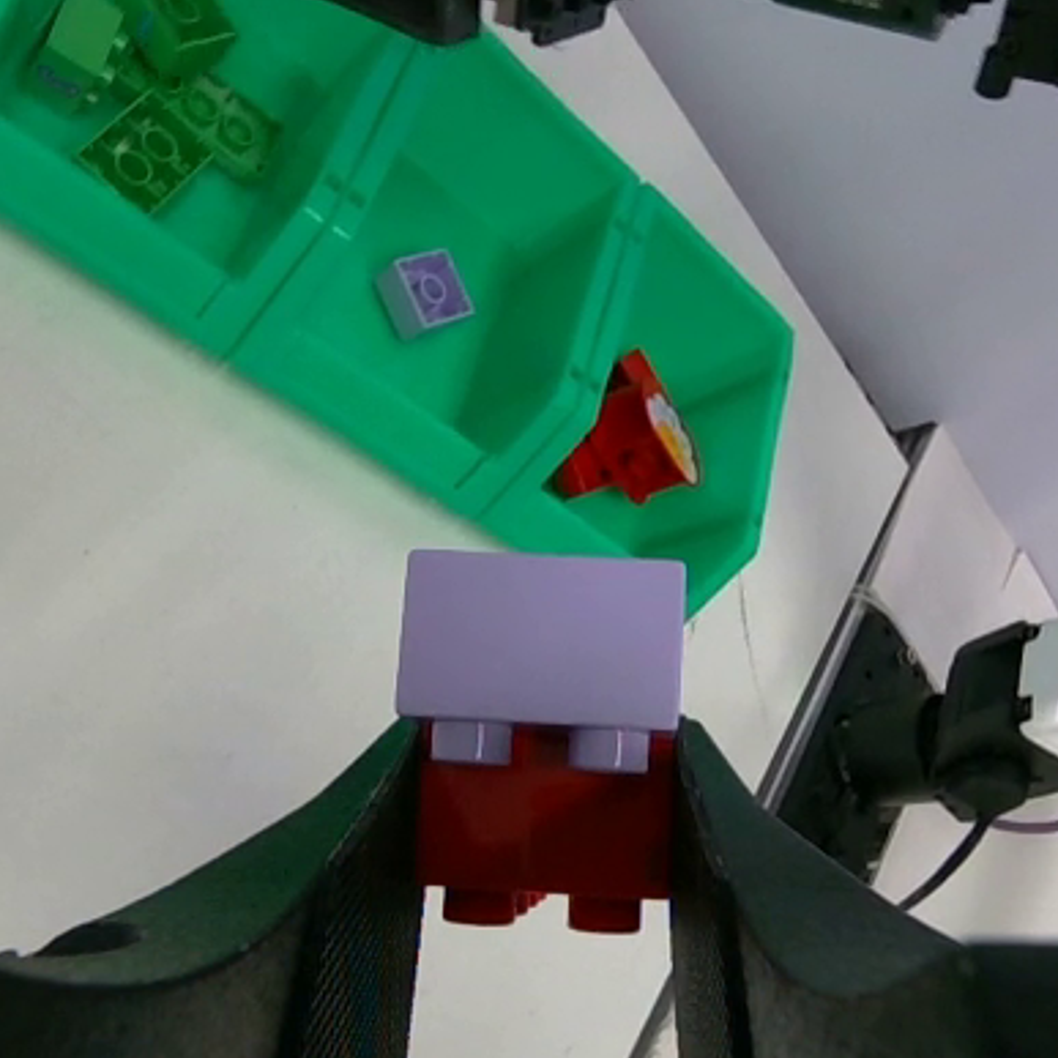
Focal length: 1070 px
1. Teleop here, how wide is the lilac brick located at [515, 641] so I can set the jaws? Roughly is fine. Answer in a sentence.
It's about 2 cm across.
2. Let me know the depth of the lilac brick located at [515, 641]. Roughly is fine. Answer in a sentence.
I'd estimate 12 cm.
3. Along its longest axis, how long is the lilac brick located at [515, 641]? Roughly is fine. Answer in a sentence.
I make the lilac brick located at [515, 641] about 3 cm.
